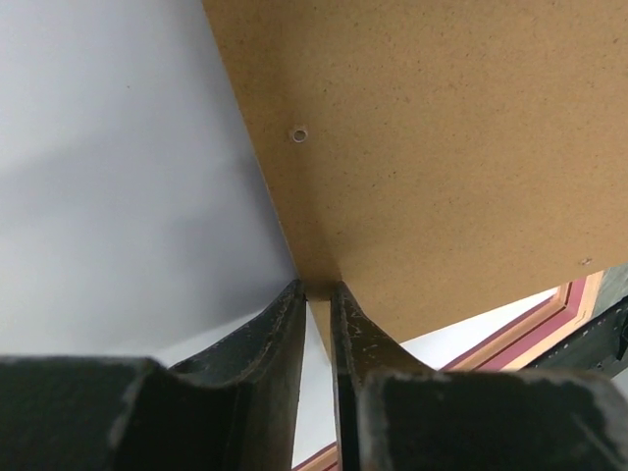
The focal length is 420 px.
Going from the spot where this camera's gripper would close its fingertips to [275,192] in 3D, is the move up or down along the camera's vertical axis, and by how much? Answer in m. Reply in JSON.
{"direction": "up", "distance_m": 0.031}

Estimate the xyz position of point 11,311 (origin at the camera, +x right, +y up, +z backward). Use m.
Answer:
(-0.078, -0.020, -0.111)

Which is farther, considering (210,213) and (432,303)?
(432,303)

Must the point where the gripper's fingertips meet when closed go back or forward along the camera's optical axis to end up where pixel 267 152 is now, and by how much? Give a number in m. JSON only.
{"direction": "back", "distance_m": 0.031}

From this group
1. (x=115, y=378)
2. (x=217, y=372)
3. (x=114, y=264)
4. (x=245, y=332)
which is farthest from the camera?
(x=114, y=264)

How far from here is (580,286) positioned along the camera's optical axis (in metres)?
0.22

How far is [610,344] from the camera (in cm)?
34.6

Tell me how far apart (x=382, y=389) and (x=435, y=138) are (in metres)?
0.11

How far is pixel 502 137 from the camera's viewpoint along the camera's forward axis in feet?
0.46

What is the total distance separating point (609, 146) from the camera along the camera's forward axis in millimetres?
158

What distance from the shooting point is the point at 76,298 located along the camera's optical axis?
0.385ft

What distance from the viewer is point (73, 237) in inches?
4.28

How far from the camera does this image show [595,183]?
0.17m

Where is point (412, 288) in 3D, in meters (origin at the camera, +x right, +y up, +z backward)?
(0.040, -0.021, -0.168)

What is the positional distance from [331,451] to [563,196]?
0.16 meters

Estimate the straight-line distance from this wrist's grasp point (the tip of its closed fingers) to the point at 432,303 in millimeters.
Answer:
58

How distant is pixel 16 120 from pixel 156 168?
30 mm

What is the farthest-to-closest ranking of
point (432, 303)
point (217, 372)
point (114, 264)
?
1. point (432, 303)
2. point (114, 264)
3. point (217, 372)

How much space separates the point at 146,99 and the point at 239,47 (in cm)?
2.5

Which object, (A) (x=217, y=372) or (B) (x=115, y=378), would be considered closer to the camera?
(B) (x=115, y=378)

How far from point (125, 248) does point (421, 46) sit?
9.8 centimetres

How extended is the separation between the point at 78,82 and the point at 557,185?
0.530 feet

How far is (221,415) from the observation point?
0.05m

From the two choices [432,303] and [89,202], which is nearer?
[89,202]

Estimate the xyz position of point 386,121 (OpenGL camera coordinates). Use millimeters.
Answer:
(21, 34, -124)

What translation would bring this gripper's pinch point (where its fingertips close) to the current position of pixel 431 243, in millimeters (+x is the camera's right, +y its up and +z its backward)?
(43, 15, -7)

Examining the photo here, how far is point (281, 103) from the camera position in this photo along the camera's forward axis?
0.11 meters
